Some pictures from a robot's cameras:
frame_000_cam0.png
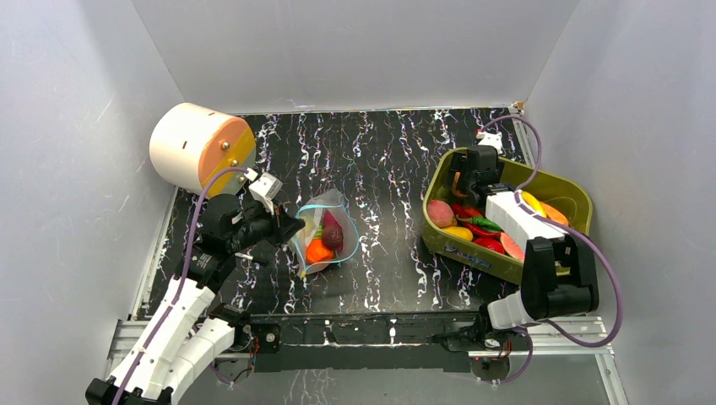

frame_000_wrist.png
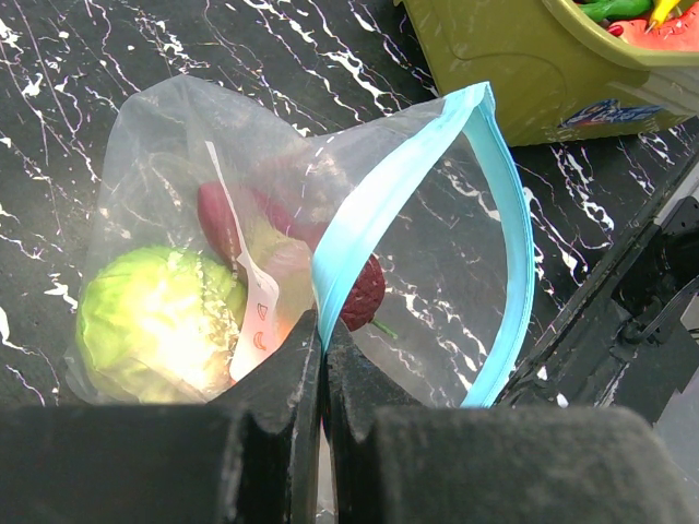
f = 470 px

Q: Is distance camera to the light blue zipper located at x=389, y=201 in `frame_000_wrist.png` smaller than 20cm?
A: yep
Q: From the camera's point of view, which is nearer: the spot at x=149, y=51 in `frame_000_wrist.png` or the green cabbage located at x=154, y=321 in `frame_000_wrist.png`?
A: the green cabbage located at x=154, y=321 in `frame_000_wrist.png`
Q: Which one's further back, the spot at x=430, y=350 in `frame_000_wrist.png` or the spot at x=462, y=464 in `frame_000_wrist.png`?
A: the spot at x=430, y=350 in `frame_000_wrist.png`
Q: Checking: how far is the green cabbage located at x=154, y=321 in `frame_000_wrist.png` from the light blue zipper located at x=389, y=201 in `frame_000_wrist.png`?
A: around 17.1cm
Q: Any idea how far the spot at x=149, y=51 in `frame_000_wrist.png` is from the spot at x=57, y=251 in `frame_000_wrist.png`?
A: around 18.3cm
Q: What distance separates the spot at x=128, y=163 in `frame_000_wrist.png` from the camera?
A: around 34.1cm
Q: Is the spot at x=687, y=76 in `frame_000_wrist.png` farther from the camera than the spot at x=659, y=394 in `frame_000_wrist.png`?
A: nope
